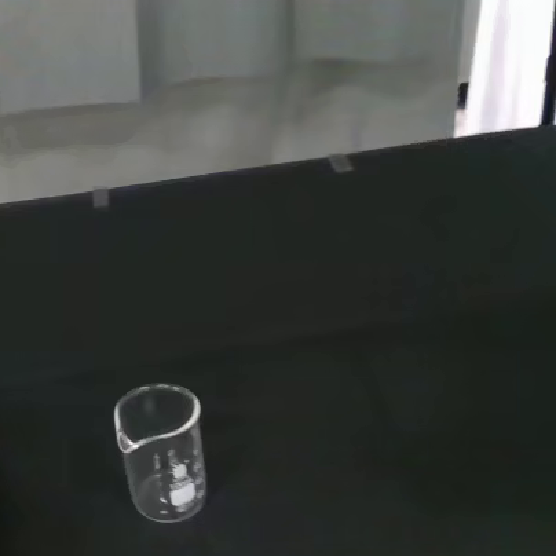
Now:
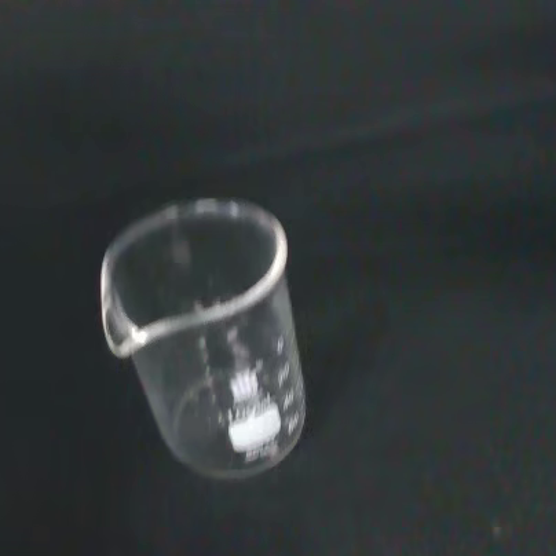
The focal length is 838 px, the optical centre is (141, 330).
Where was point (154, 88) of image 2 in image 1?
[113, 309]
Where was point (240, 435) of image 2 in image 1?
[175, 496]
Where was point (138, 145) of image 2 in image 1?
[105, 343]
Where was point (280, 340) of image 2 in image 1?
[195, 450]
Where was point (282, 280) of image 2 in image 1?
[197, 421]
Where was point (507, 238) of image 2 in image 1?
[305, 409]
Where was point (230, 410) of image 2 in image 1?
[171, 484]
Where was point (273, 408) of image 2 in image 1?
[191, 484]
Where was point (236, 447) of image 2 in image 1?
[173, 504]
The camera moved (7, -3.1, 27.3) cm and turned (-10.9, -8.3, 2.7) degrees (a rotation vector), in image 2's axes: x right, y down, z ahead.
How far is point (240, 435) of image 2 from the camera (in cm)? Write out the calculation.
Same point in image 1: (175, 496)
Lens distortion: small
Without the rotation = (175, 496) rotated by (10.9, 8.3, -2.7) degrees = (301, 331)
Shift in y = 331 - 435 = -104 px
Pixels from centre = 331 - 330 = 1 px
Depth = (focal length * move down - pixels from centre * move ahead) / shift = (838 * (-3.1) - 1 * 27.3) / (-104) = (-2597.8 - 27.3) / (-104) = -2625.1 / (-104) = 25.2 cm
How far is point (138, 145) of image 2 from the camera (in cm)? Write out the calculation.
Same point in image 1: (105, 343)
Lens distortion: small
Without the rotation = (105, 343) rotated by (10.9, 8.3, -2.7) degrees = (224, 180)
Shift in x = 224 - 138 = 86 px
Pixels from centre = 224 - 141 = 83 px
Depth = (focal length * move right - pixels from centre * move ahead) / shift = (838 * 7 - 83 * 27.3) / 86 = (5866 - 2265.9) / 86 = 3600.1 / 86 = 41.9 cm
